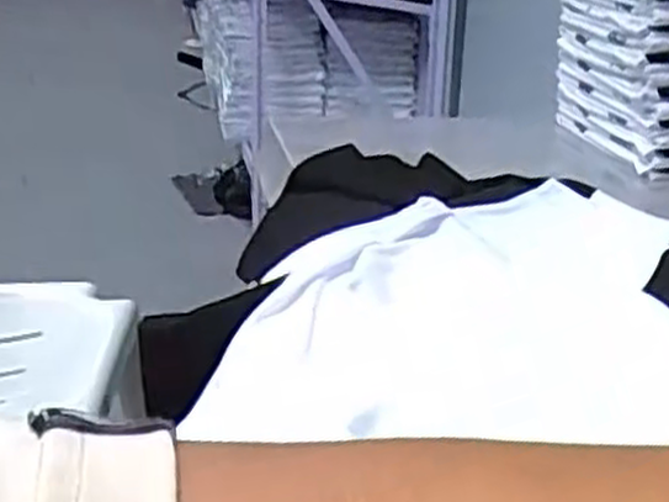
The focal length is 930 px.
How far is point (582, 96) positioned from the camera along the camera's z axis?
1.184 m

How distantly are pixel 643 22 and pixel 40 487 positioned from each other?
96.2 centimetres

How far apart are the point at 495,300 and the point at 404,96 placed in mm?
2319

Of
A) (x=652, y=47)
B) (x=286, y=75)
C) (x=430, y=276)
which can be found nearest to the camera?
(x=430, y=276)

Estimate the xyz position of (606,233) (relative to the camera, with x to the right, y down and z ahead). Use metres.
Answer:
(0.221, -0.014, 0.736)

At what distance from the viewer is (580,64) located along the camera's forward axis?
3.856 feet

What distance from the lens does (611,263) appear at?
2.361ft

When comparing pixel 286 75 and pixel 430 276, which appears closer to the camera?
pixel 430 276

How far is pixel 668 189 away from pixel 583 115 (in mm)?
184

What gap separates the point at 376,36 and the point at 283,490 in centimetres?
254.5

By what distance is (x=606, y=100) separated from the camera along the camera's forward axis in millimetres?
1127

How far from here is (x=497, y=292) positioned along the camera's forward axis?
0.672 m

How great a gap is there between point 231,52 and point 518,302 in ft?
7.420

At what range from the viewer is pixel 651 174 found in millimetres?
1058

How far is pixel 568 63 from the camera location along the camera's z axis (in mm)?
1219

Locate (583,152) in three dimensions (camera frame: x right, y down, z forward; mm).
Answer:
(329, -131, 1199)

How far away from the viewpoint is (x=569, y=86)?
3.995 feet

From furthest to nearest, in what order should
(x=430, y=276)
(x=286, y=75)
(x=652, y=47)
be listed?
(x=286, y=75)
(x=652, y=47)
(x=430, y=276)

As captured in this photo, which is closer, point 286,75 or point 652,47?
point 652,47

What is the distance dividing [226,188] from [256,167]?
27.0 centimetres

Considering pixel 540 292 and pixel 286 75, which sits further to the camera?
pixel 286 75

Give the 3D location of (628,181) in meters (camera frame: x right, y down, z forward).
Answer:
(0.352, -0.083, 1.078)

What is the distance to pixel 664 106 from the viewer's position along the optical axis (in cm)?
101.1
